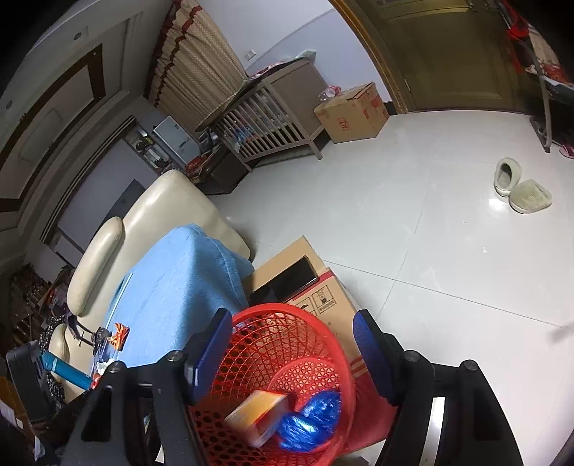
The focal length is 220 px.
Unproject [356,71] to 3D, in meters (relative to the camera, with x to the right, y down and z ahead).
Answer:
(0.596, -1.610, 1.404)

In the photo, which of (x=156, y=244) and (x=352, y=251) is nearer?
(x=156, y=244)

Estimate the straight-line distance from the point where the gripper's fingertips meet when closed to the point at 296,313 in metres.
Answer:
0.12

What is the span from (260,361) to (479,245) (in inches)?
33.72

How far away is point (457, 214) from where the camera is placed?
752 mm

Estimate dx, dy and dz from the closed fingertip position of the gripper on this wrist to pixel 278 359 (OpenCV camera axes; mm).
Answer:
(-20, 145, 212)

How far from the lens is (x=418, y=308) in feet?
2.17

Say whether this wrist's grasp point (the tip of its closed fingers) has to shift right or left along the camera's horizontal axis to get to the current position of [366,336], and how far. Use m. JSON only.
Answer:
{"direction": "right", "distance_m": 0.036}

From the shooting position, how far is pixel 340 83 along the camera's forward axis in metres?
1.60

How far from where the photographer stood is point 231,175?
2634mm

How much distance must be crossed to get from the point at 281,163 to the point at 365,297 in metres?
1.87

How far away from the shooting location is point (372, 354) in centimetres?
8.6

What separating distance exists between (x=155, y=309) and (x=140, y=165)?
4.65 meters

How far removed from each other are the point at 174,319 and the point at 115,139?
497.4cm

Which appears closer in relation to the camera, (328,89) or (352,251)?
(352,251)

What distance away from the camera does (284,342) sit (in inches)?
12.78

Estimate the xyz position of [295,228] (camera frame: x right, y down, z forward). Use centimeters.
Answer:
(3.8, -15.0, 138.9)

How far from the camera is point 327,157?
174.6 centimetres

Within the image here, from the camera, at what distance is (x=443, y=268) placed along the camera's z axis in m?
0.68

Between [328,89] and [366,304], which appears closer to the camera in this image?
[366,304]

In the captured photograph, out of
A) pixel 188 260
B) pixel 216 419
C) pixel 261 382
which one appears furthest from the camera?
pixel 188 260

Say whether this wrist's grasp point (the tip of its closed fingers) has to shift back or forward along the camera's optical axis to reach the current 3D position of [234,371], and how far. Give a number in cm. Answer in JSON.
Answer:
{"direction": "forward", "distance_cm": 18.0}

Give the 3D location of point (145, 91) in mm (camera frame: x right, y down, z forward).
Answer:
(-2985, -3336, 2923)

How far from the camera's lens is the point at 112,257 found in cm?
76.0

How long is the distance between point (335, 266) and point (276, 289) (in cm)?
59.0

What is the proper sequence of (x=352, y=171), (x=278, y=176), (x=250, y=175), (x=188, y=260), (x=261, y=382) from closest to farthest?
(x=261, y=382) → (x=188, y=260) → (x=352, y=171) → (x=278, y=176) → (x=250, y=175)

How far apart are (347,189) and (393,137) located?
2.112 feet
